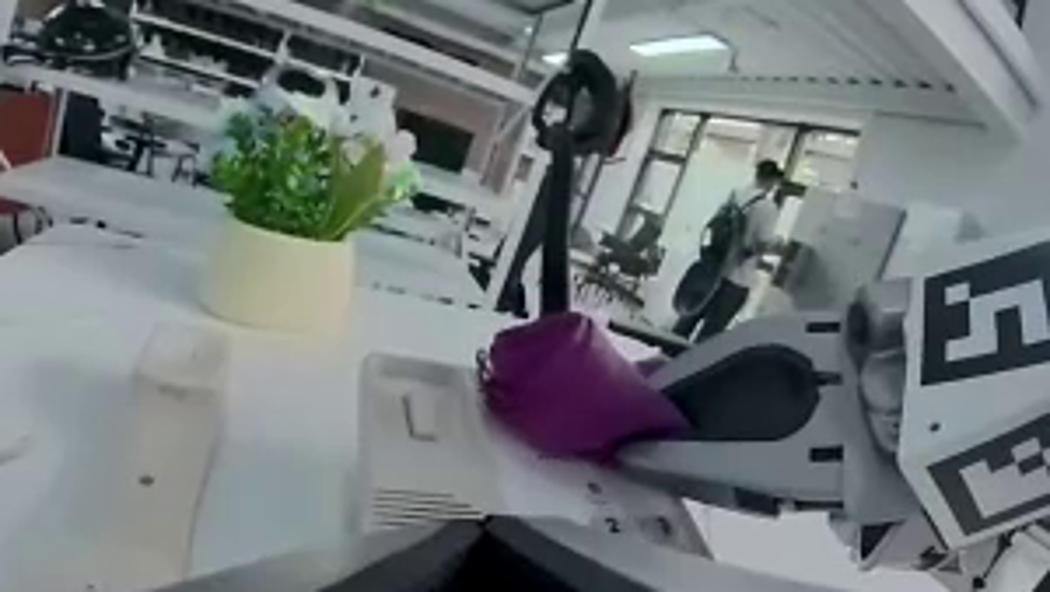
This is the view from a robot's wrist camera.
Input: How much is the width of the cloth at (572, 387), in cm? Just the number.
Output: 7.7
